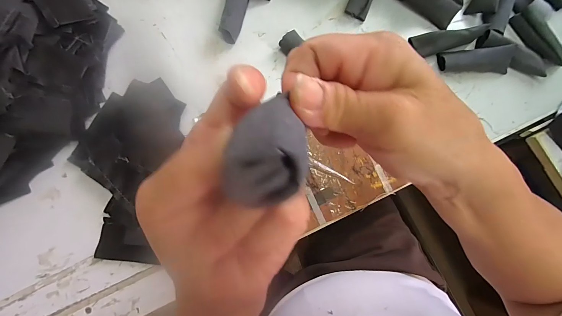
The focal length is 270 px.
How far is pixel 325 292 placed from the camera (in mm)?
347

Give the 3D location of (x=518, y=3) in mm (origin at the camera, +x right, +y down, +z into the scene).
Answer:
(391, -254, 441)

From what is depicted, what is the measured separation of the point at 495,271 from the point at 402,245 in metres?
0.191

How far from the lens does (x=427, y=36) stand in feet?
1.393

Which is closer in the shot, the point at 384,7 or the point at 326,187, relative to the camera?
the point at 326,187

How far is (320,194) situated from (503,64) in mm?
356

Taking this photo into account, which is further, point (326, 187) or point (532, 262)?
point (326, 187)

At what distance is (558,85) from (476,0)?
18.8 cm

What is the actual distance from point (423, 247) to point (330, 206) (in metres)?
0.178

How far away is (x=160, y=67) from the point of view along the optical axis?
41.4 cm

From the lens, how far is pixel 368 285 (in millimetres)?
343

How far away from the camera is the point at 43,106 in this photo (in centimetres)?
35.7

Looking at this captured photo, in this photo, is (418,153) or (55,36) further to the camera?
(55,36)

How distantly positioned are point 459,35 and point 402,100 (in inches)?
15.64

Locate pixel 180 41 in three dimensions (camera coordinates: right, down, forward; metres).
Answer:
(-0.162, -0.188, 0.430)

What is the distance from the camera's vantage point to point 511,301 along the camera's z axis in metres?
0.237

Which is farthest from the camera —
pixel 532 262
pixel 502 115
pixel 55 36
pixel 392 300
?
pixel 502 115

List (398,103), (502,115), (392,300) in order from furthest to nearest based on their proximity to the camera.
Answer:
(502,115)
(392,300)
(398,103)

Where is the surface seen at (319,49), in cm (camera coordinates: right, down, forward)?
(1.9, -5.2, 12.8)

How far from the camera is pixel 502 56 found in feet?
1.354

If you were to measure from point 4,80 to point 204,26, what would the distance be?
0.874ft

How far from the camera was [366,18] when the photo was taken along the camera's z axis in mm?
440

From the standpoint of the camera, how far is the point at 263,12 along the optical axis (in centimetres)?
44.3
